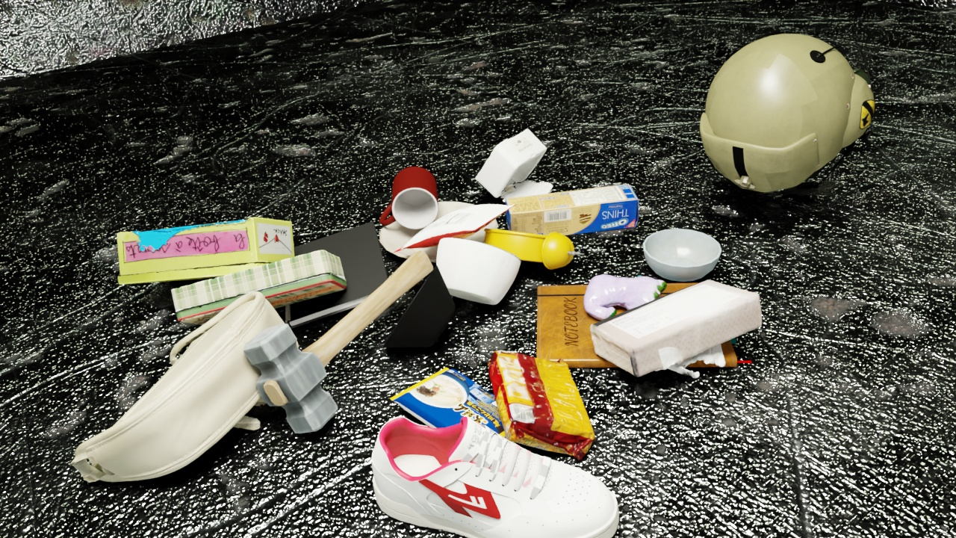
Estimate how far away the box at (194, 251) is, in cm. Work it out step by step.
Edges: (118, 261), (294, 241)
True size ≈ 25.6 cm
Apparent size = √((294 − 118)² + (261 − 241)²) = 177 px
Focal length ≈ 690 px
Distance = focal length × true size / apparent size = 690 × 25.6 / 177 = 99.8 cm
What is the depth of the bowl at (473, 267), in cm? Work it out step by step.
Edges: (436, 261), (515, 279)
True size ≈ 11.0 cm
Apparent size = √((515 − 436)² + (279 − 261)²) = 81 px
Distance = focal length × true size / apparent size = 690 × 11.0 / 81 = 93.7 cm
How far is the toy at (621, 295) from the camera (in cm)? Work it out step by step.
Edges: (585, 310), (664, 281)
True size ≈ 10.9 cm
Apparent size = √((664 − 585)² + (310 − 281)²) = 84 px
Distance = focal length × true size / apparent size = 690 × 10.9 / 84 = 89.5 cm
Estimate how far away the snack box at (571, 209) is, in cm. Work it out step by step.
Edges: (505, 218), (638, 204)
True size ≈ 21.5 cm
Apparent size = √((638 − 505)² + (218 − 204)²) = 134 px
Distance = focal length × true size / apparent size = 690 × 21.5 / 134 = 110.7 cm
